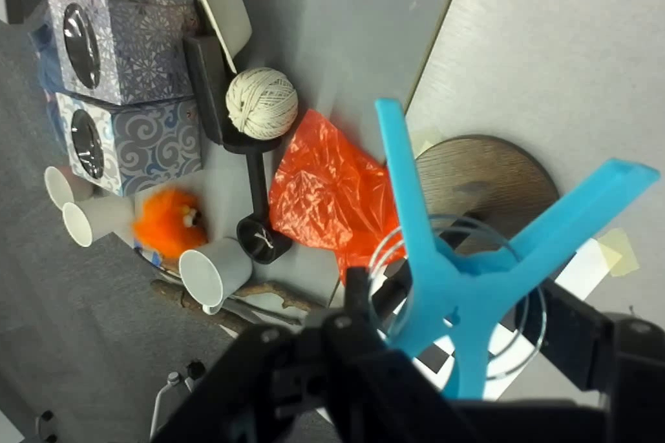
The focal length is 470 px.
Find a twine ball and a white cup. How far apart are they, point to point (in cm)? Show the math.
Twine ball: pixel (262, 95), depth ≈ 52.0 cm
White cup: pixel (215, 265), depth ≈ 67.2 cm
Difference in the image plane ≈ 21.9 cm
Depth difference = 67.2 - 52.0 = 15.2 cm
Distance = √(difference in the image plane² + depth difference²) = √(21.9² + 15.2²) = 26.7 cm
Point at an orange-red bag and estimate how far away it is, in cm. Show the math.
Pixel: (330, 192)
Edges: (282, 160), (383, 237)
Apparent size = √((383 - 282)² + (237 - 160)²) = 127 px
Real size ≈ 15.5 cm
Distance = focal length × real size / apparent size = 470 × 15.5 / 127 = 57.4 cm
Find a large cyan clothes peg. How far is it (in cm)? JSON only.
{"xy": [468, 288], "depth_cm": 15.4}
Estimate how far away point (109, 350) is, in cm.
310.6
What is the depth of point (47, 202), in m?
2.85
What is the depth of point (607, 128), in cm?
40.9
